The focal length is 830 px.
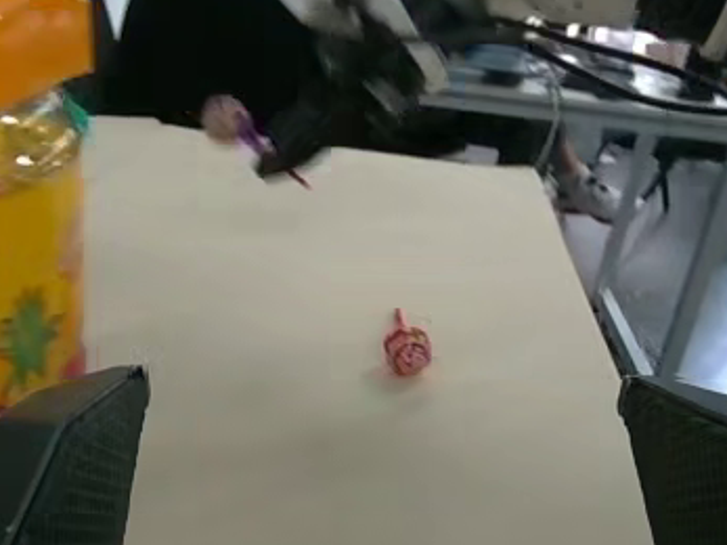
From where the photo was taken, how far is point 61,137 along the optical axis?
0.596ft

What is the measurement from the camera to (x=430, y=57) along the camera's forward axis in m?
0.430

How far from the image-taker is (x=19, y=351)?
178 mm

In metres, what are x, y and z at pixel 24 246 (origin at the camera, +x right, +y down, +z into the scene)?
(-0.071, -0.005, 0.174)

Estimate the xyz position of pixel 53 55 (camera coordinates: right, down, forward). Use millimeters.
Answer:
(-65, -46, 177)

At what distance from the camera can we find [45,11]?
0.573 ft

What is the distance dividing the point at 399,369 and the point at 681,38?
225 millimetres

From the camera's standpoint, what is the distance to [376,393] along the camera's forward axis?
0.457m

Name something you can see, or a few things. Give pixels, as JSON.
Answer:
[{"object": "person", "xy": [218, 9]}]

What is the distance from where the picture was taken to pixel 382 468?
1.281 ft

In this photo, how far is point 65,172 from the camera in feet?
0.604

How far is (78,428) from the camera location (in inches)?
2.93
